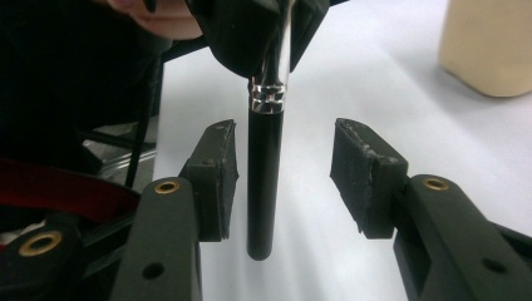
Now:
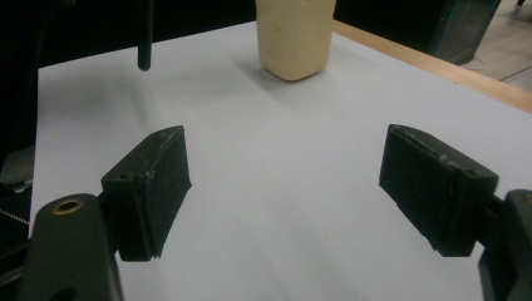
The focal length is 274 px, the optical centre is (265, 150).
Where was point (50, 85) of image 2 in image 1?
[173, 86]
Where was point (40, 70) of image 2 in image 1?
[166, 64]
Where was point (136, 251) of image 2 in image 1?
on the gripper
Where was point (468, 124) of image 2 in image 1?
out of view
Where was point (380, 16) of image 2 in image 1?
out of view
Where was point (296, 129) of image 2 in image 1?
[526, 215]
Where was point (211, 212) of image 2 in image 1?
out of view
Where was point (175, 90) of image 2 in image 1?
[306, 102]
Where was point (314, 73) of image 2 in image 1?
out of view
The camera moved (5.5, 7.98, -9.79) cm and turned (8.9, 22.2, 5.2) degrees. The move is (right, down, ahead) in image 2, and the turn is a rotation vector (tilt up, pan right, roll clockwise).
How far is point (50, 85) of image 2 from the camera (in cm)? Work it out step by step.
In image 1: (173, 86)
Lens distortion: small
Corrected for the turn = (173, 86) rotated by (-8.9, -22.2, -5.2) degrees = (28, 136)
Parallax in y = 136 - 85 = 51 px
Pixels from centre = 136 - 150 = -14 px
Depth = (focal length × move down - pixels from centre × move ahead) / parallax = (274 × 7.98 - (-14) × (-9.79)) / 51 = (2186.52 - 137.06) / 51 = 2049.46 / 51 = 40.2 cm
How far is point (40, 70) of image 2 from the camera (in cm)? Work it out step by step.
In image 1: (166, 64)
Lens distortion: small
Corrected for the turn = (166, 64) rotated by (-8.9, -22.2, -5.2) degrees = (17, 110)
Parallax in y = 110 - 70 = 40 px
Pixels from centre = 110 - 150 = -40 px
Depth = (focal length × move down - pixels from centre × move ahead) / parallax = (274 × 7.98 - (-40) × (-9.79)) / 40 = (2186.52 - 391.6) / 40 = 1794.92 / 40 = 44.9 cm
